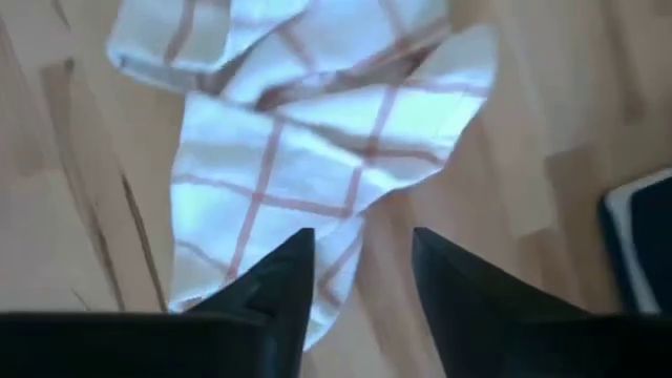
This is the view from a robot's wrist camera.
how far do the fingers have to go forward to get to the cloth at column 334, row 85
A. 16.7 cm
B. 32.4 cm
A. 16.7 cm
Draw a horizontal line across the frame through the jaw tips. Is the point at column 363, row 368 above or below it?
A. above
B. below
B. below
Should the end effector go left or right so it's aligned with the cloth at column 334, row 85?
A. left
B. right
A. left
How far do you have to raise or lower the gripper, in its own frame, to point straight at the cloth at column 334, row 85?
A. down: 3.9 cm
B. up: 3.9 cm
B. up: 3.9 cm
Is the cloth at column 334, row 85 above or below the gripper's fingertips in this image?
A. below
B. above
B. above
